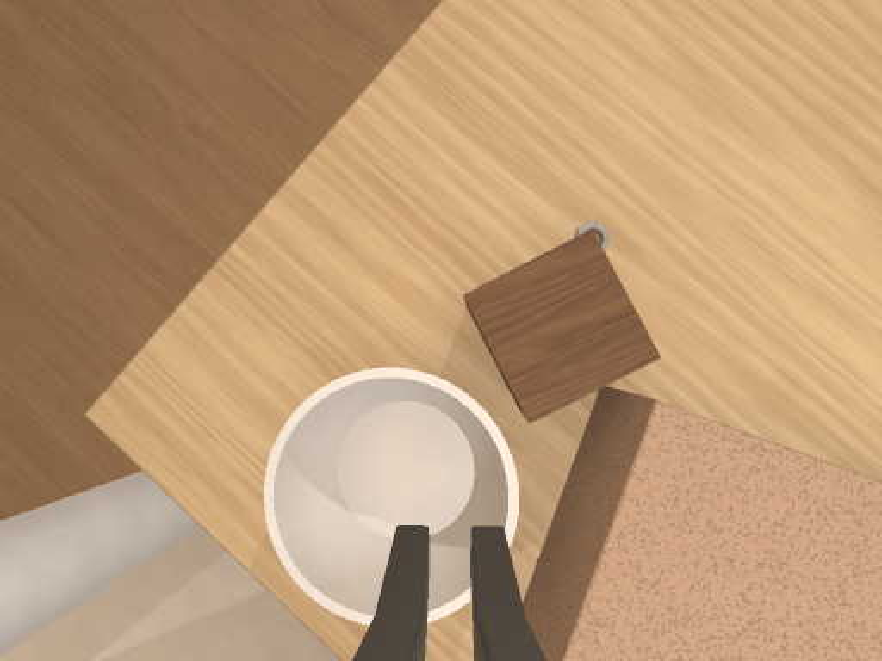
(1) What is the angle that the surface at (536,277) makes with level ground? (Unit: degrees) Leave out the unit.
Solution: 0
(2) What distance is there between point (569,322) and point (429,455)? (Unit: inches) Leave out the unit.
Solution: 4.2
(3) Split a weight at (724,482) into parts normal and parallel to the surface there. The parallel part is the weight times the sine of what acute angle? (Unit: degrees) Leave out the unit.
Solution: 0
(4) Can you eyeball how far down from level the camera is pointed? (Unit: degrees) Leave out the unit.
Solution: 85
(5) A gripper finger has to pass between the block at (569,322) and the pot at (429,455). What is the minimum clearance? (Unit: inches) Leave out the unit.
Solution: 0.5
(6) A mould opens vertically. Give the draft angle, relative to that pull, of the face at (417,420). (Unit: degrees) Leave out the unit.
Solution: 90
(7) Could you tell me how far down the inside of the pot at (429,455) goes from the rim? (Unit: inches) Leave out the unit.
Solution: 2.0
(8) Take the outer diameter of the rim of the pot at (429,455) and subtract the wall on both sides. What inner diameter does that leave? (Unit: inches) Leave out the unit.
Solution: 4.0
